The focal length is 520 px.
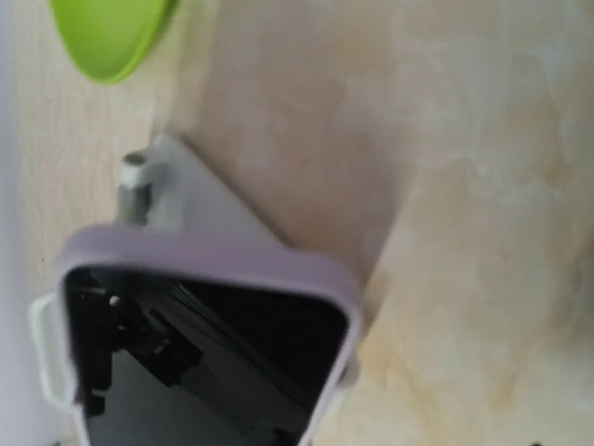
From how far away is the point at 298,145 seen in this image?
0.546 ft

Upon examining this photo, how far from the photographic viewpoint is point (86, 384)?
143 mm

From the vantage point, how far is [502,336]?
126 mm

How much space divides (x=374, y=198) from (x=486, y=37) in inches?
2.18

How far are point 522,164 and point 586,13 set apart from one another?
0.04 meters

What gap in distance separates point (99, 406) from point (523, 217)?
133 millimetres

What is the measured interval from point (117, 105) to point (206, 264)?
18.3cm

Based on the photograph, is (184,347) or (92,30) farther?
(92,30)

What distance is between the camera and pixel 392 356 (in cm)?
15.8

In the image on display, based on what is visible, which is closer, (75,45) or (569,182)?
(569,182)

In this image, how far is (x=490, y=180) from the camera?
0.12m

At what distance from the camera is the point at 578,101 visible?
0.324 ft

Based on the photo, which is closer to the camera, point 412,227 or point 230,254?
point 230,254

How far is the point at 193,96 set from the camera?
0.676 ft

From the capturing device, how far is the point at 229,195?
7.98 inches

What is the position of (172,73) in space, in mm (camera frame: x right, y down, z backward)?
(-53, -64, -214)

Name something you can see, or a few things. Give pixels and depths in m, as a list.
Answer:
- stand (201, 202): 0.217 m

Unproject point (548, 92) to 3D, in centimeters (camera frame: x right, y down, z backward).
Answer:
(5.4, -2.8, -10.3)
